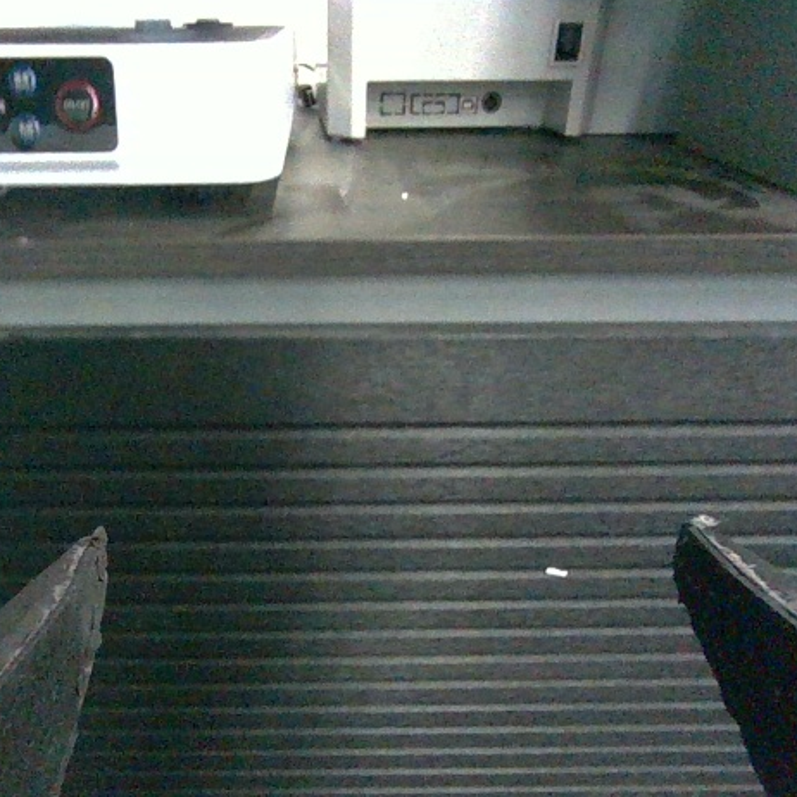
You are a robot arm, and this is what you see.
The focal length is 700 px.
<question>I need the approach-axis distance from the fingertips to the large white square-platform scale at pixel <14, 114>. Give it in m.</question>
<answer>0.216 metres</answer>
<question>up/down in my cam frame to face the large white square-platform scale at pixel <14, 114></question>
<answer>up</answer>
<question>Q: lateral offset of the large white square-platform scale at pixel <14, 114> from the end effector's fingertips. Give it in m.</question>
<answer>0.133 metres to the left</answer>
